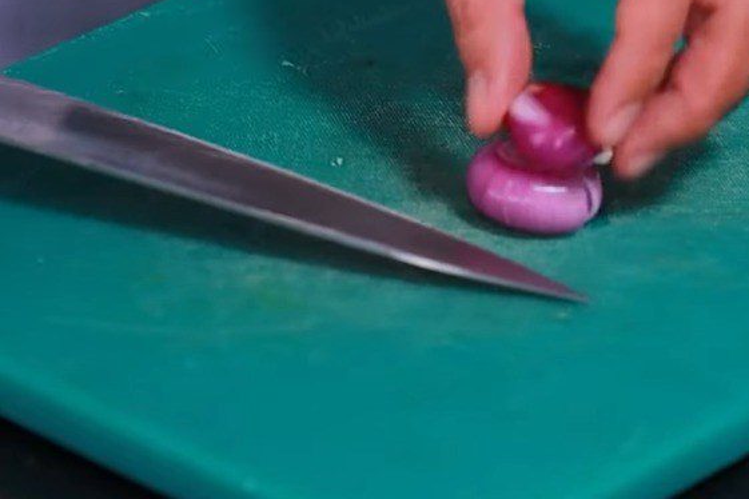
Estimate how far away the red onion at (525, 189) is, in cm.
169.8
